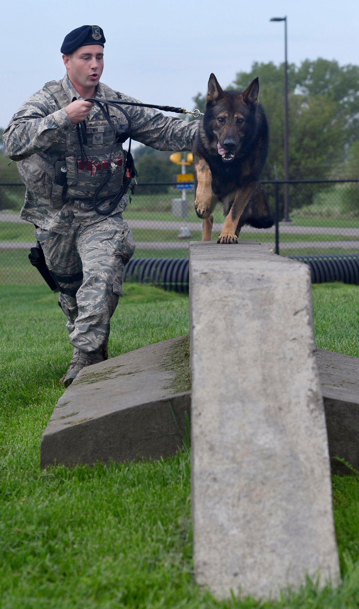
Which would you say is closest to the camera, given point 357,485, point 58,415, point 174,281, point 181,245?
point 357,485

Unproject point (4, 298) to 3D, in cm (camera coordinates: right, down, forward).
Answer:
(-369, -13, 1188)

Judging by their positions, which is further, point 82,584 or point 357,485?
point 357,485

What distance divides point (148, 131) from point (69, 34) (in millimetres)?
950

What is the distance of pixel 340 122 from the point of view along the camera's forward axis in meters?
39.0

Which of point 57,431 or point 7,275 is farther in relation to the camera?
point 7,275

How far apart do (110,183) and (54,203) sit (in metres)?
0.47

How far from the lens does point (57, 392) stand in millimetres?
4047

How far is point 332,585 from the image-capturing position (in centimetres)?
172

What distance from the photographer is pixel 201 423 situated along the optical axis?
77.2 inches

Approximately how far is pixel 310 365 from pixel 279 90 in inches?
2738

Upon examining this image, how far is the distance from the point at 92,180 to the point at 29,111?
0.68m

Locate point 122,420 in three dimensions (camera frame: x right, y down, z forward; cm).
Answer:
(-27, 55, 268)

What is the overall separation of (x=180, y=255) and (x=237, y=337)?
46.2ft

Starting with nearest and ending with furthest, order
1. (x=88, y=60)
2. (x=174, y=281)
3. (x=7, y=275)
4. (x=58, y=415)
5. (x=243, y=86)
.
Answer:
(x=58, y=415) < (x=88, y=60) < (x=174, y=281) < (x=7, y=275) < (x=243, y=86)

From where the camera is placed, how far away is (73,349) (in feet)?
17.5

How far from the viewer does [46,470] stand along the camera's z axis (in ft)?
8.82

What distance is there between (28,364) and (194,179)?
2142 millimetres

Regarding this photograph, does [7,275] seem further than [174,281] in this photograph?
Yes

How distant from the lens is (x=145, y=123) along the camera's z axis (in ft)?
15.4

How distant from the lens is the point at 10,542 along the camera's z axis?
206 centimetres

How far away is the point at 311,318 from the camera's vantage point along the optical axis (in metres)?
2.13

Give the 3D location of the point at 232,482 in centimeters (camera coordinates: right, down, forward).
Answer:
(17, 59, 186)
